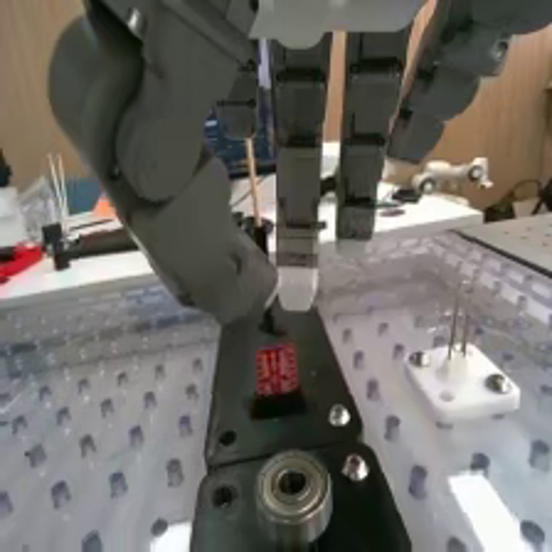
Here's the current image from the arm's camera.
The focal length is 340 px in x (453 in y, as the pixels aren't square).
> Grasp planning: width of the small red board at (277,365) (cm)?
1.9 centimetres
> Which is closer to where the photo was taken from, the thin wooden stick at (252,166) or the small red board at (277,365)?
The small red board
